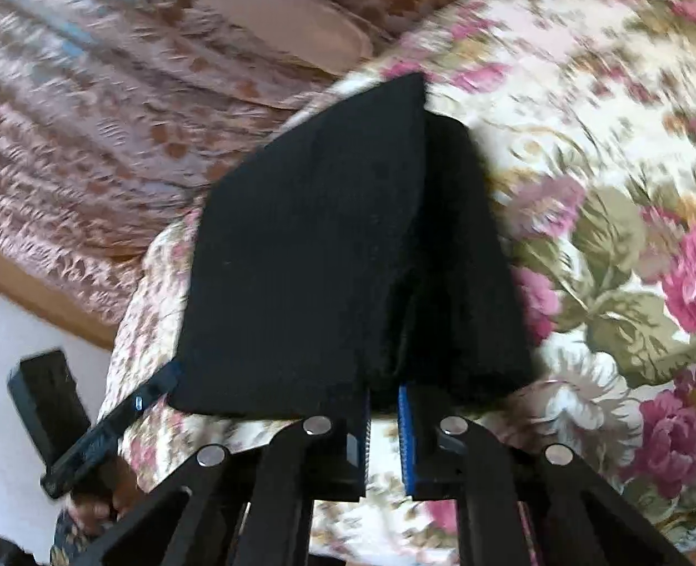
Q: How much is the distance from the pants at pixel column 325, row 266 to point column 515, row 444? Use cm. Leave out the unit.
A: 13
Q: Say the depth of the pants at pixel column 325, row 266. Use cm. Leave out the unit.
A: 19
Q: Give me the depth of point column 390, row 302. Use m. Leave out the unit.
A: 0.15
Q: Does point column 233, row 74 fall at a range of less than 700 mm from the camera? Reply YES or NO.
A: YES
